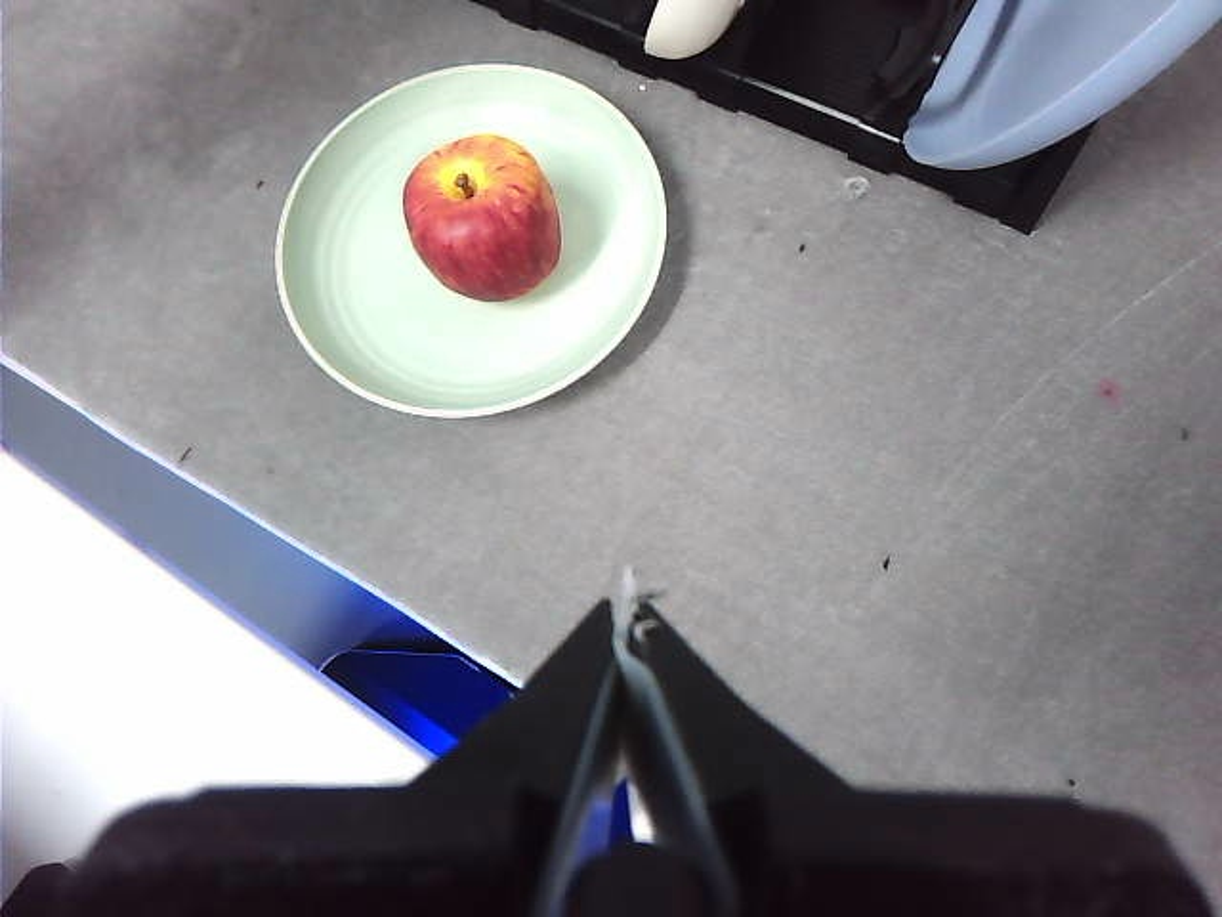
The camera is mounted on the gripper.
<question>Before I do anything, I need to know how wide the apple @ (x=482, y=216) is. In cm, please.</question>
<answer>Roughly 6.8 cm.</answer>
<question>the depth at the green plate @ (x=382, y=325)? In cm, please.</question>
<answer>Roughly 44.1 cm.</answer>
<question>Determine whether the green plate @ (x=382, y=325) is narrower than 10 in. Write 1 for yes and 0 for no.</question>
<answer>1</answer>
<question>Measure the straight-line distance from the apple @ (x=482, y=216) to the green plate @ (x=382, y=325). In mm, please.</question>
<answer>Roughly 95 mm.</answer>
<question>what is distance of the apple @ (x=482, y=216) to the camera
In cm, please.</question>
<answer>Roughly 37.9 cm.</answer>
